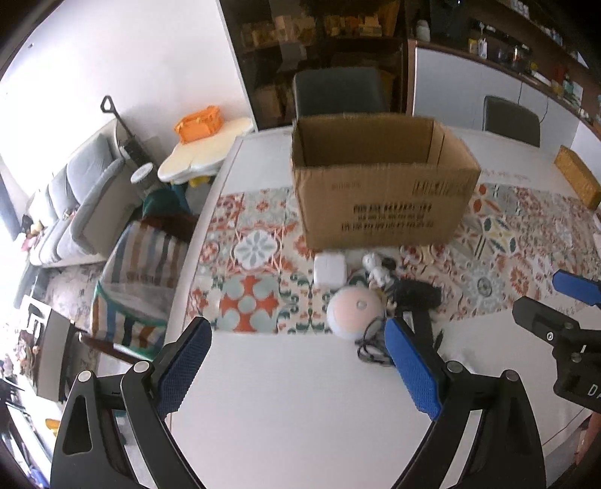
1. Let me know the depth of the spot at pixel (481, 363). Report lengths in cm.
~21 centimetres
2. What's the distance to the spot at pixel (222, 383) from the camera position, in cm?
~26 centimetres
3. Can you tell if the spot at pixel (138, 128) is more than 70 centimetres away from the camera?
Yes
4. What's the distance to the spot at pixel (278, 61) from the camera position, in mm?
~889 millimetres
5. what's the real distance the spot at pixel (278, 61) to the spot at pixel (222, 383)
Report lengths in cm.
~134 centimetres
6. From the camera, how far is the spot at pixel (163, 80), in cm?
~106 centimetres
